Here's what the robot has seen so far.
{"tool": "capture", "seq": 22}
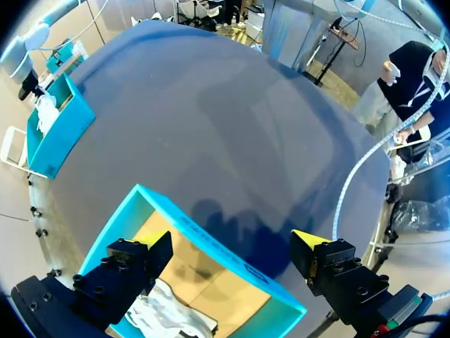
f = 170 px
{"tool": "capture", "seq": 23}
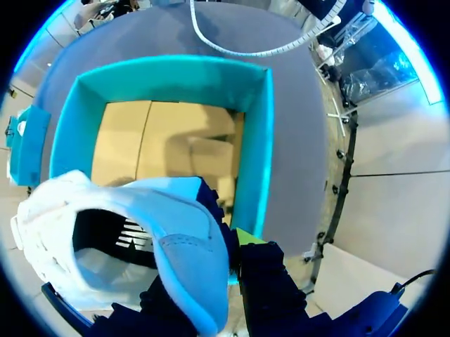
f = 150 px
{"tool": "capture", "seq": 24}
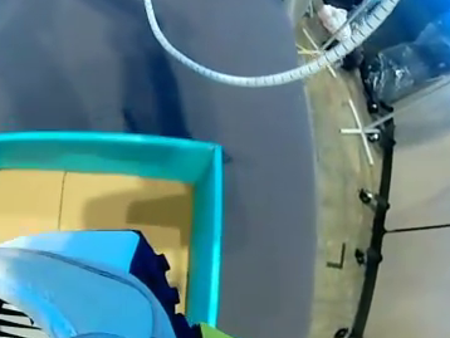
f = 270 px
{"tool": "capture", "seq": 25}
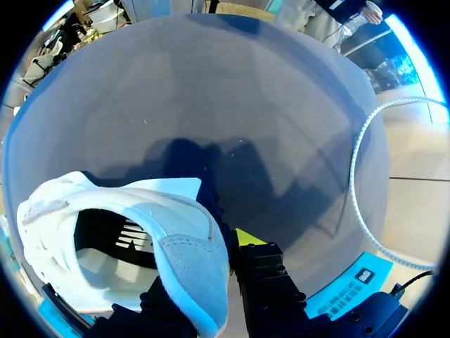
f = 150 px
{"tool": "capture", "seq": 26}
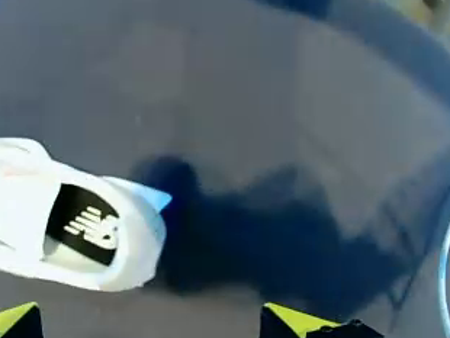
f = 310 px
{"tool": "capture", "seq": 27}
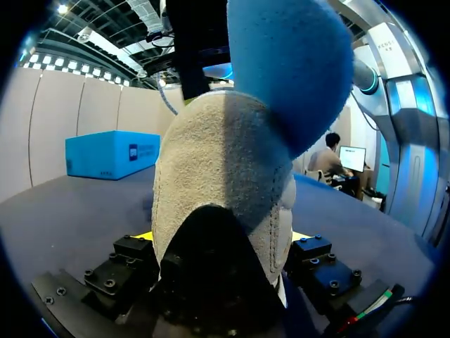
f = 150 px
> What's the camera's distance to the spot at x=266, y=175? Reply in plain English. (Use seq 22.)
Roughly 15.8 inches from the viewpoint.
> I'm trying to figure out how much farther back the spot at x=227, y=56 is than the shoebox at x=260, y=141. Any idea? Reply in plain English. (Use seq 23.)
About 5.1 inches.
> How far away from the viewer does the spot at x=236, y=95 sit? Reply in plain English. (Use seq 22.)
18.7 inches from the camera.
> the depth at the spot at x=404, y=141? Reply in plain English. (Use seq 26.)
Approximately 13.1 inches.
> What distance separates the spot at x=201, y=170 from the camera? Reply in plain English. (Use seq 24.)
14.5 inches.
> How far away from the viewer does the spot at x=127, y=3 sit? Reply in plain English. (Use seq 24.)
It's 20.5 inches away.
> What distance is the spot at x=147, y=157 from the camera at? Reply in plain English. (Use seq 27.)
Somewhere near 21.5 inches.
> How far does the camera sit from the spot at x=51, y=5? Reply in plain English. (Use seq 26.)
Depth: 11.8 inches.
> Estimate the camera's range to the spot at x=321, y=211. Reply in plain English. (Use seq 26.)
12.2 inches or so.
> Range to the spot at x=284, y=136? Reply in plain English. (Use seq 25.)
I'd estimate 7.3 inches.
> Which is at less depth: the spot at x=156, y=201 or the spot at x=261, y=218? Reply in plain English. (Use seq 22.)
The closer one is the spot at x=156, y=201.
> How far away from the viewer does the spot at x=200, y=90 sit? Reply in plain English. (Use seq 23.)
It's roughly 9.6 inches from the lens.
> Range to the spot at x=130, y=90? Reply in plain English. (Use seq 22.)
18.7 inches.
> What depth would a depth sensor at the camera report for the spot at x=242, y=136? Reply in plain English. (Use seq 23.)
It's 11.8 inches away.
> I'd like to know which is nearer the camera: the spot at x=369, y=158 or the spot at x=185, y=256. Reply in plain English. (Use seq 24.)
The spot at x=185, y=256 is the nearer one.
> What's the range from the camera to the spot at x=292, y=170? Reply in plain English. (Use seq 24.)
It's roughly 19.6 inches from the lens.
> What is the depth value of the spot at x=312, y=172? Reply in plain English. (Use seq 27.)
About 65.6 inches from the camera.
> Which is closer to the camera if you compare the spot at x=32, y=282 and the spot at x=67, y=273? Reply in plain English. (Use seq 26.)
The spot at x=67, y=273.
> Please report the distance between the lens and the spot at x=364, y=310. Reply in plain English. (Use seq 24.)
50.7 inches or so.
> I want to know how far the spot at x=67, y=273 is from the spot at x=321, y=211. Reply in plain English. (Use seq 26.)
Best guess: 9.8 inches.
